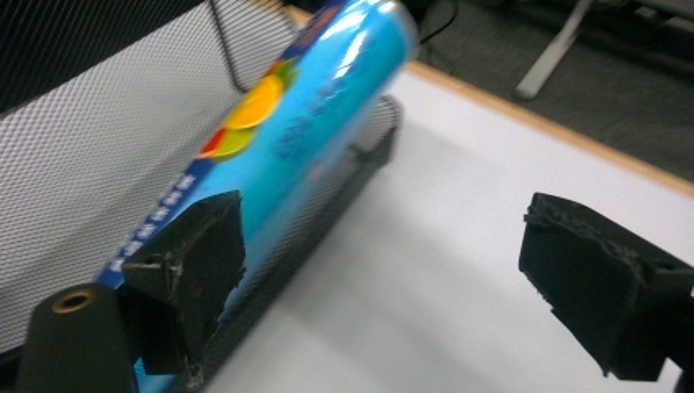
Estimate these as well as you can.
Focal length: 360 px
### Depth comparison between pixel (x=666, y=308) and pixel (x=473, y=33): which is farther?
pixel (x=473, y=33)

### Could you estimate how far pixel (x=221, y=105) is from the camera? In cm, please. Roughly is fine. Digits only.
32

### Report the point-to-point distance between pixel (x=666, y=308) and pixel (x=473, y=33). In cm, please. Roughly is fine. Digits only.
164

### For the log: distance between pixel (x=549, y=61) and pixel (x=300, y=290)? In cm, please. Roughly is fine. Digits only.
148

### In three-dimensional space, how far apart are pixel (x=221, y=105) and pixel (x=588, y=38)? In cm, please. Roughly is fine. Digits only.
170

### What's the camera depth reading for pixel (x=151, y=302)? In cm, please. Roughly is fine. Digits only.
6

